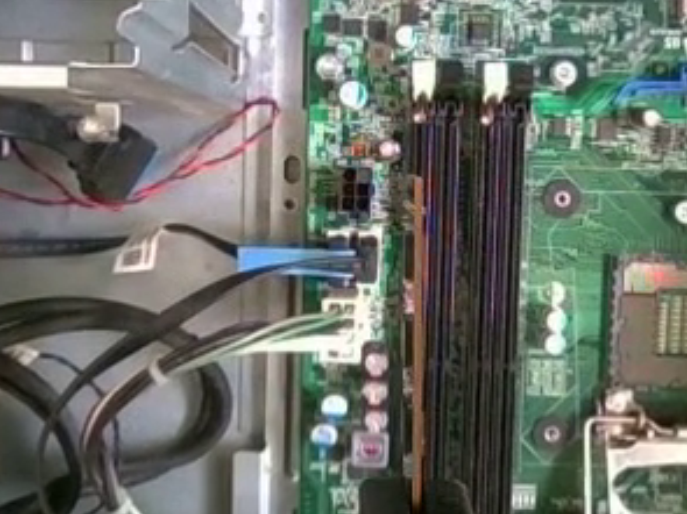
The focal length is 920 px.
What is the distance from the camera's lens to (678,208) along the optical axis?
28.2 cm

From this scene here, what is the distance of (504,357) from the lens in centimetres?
28.6

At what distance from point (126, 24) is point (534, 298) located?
0.588ft

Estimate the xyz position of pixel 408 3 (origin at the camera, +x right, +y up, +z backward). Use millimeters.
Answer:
(20, 77, -277)

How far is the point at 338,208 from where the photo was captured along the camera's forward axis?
0.284m

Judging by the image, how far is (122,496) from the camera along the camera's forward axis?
10.34 inches

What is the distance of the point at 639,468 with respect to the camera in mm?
295

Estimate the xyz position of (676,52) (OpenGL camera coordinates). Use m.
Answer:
(0.102, 0.063, -0.280)

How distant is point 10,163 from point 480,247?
149 mm

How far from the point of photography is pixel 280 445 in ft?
0.989

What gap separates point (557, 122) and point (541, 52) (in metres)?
0.022

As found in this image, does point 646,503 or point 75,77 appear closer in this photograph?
point 75,77

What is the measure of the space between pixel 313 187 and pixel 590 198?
0.086 m

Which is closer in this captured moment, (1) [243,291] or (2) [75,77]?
(2) [75,77]

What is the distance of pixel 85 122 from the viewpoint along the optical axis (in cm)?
22.3

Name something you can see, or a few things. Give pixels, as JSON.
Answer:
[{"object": "ram", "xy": [415, 359]}]

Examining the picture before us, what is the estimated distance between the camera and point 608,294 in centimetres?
28.9

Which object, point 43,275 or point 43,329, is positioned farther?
point 43,275
